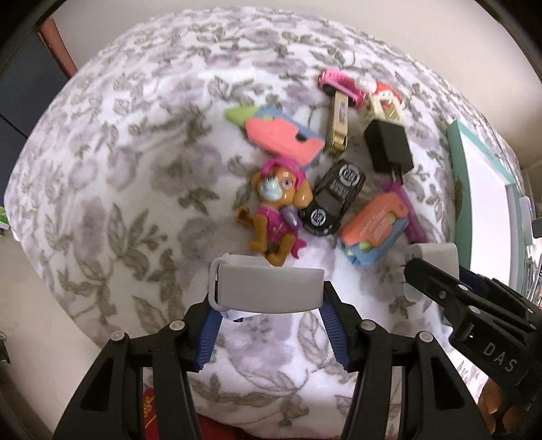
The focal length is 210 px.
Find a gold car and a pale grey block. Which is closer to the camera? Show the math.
Gold car: pixel (337, 123), depth ≈ 17.3 cm
Pale grey block: pixel (269, 286), depth ≈ 7.9 cm
Comparison: 7.9 < 17.3
Closer: pale grey block
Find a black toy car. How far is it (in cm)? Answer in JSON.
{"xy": [333, 198], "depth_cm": 15.3}
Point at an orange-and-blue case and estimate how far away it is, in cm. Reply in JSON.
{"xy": [374, 228], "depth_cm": 15.3}
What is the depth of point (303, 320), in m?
0.157
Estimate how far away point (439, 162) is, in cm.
19.7
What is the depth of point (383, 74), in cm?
22.7
